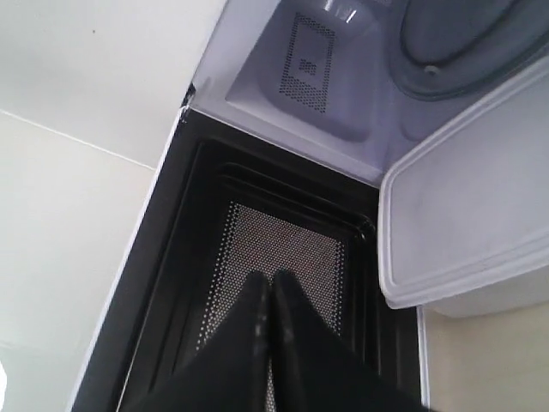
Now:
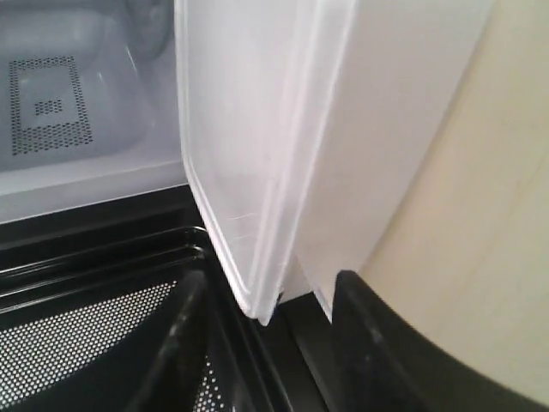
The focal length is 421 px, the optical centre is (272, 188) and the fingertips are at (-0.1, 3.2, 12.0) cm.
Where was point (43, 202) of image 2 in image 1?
[289, 142]
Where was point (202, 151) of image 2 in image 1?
[410, 189]
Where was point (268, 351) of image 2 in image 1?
[379, 319]
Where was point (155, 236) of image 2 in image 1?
[346, 210]
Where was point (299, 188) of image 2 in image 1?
[494, 277]
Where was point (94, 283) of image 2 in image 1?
[305, 215]
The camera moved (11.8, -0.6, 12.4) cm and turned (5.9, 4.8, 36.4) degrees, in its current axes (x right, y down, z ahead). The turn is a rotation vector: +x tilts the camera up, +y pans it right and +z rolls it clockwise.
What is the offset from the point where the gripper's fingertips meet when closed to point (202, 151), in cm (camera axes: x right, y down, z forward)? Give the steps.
Match in image 1: (410, 189)
Lens distortion: small
Corrected for the turn = (410, 189) rotated by (-5.9, -4.8, -36.4) degrees = (361, 160)
Disparity in x = 361 − 202 = 159 px
Pixels from centre = 361 − 272 = 89 px
Depth = (focal length × move right − pixels from centre × move ahead) ÷ disparity = (421 × 11.8 − 89 × 12.4) ÷ 159 = (4967.8 − 1103.6) ÷ 159 = 3864.2 ÷ 159 = 24.3 cm
Right of the camera = (x − centre x) × depth ÷ focal length = (202 − 272) × 24.3 ÷ 421 = -4.0 cm
Down from the camera = (y − centre y) × depth ÷ focal length = (151 − 188) × 24.3 ÷ 421 = -2.1 cm
Offset = (right, down, depth) − fingertips = (-4.0, -2.1, 24.3) − (-0.1, 3.2, 12.0) = (-3.9, -5.3, 12.3) cm
If I closed now, would that point be between the fingertips? no
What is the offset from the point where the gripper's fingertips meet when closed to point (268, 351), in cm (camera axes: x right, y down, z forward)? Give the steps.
Match in image 1: (379, 319)
Lens distortion: small
Corrected for the turn = (379, 319) rotated by (-5.9, -4.8, -36.4) degrees = (417, 281)
Disparity in x = 417 − 268 = 149 px
Pixels from centre = 417 − 272 = 145 px
Depth = (focal length × move right − pixels from centre × move ahead) ÷ disparity = (421 × 11.8 − 145 × 12.4) ÷ 149 = (4967.8 − 1798) ÷ 149 = 3169.8 ÷ 149 = 21.3 cm
Right of the camera = (x − centre x) × depth ÷ focal length = (268 − 272) × 21.3 ÷ 421 = -0.2 cm
Down from the camera = (y − centre y) × depth ÷ focal length = (351 − 188) × 21.3 ÷ 421 = 8.2 cm
Offset = (right, down, depth) − fingertips = (-0.2, 8.2, 21.3) − (-0.1, 3.2, 12.0) = (-0.1, 5.0, 9.3) cm
If I closed now, would that point be between the fingertips? no
